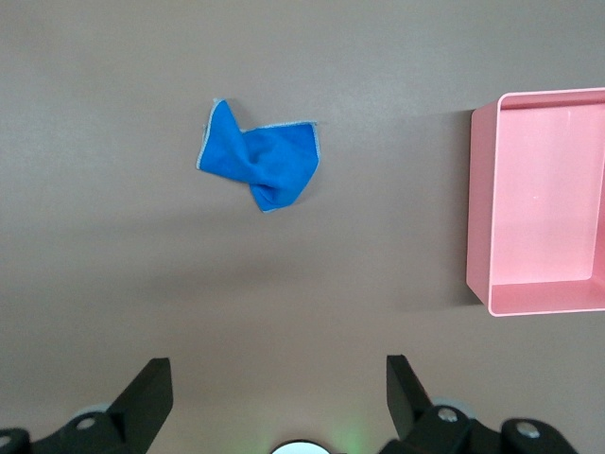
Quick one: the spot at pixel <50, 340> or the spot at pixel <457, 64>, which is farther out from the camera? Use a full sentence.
Of the spot at pixel <457, 64> and the spot at pixel <50, 340>, the one farther from the camera is the spot at pixel <50, 340>.

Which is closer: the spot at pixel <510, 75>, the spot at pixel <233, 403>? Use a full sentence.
Looking at the spot at pixel <510, 75> and the spot at pixel <233, 403>, the camera sits closer to the spot at pixel <510, 75>.

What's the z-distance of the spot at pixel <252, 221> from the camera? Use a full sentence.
Relative to the camera, the spot at pixel <252, 221> sits at a depth of 625 millimeters.

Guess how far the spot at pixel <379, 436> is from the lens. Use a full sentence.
From the lens, the spot at pixel <379, 436> is about 710 millimeters away.

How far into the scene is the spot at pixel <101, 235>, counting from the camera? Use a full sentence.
From the lens, the spot at pixel <101, 235> is about 629 millimeters away.

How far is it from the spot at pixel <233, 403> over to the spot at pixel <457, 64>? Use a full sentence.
The spot at pixel <457, 64> lies at a distance from the spot at pixel <233, 403> of about 711 millimeters.

